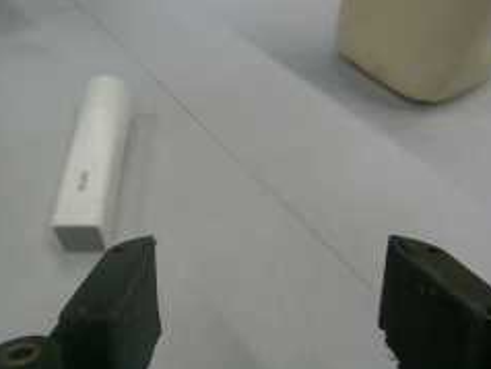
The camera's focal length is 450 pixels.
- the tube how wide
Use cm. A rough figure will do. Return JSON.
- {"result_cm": 2}
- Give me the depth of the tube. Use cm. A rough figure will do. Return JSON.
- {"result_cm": 19}
